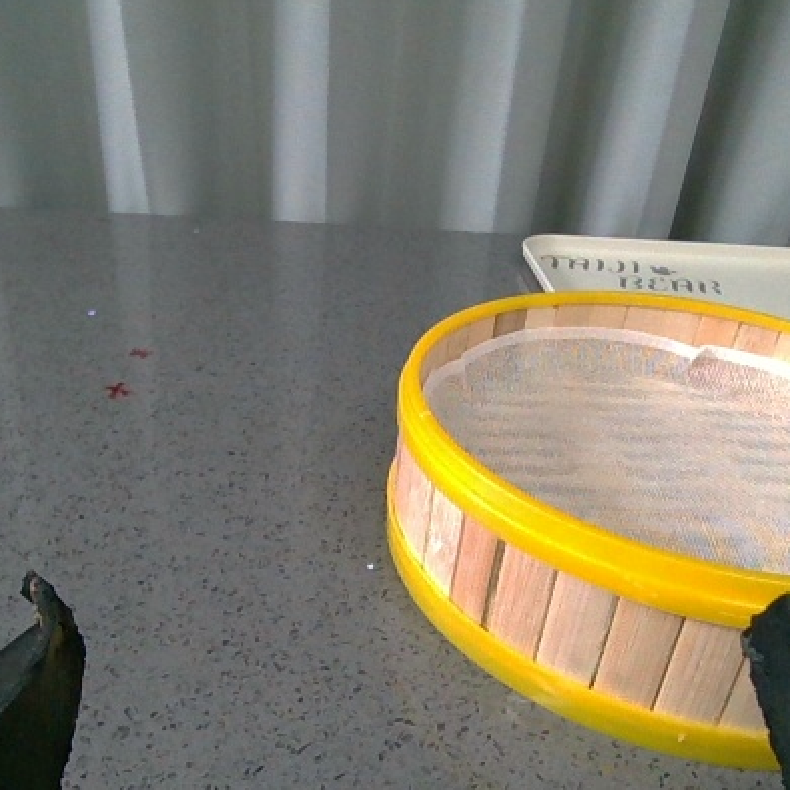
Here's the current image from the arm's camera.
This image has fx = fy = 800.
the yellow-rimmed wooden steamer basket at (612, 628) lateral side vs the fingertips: right
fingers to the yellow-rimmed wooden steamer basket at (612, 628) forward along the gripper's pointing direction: 9.6 centimetres
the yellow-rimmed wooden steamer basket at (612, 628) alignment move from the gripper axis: right by 6.9 centimetres, then down by 8.3 centimetres
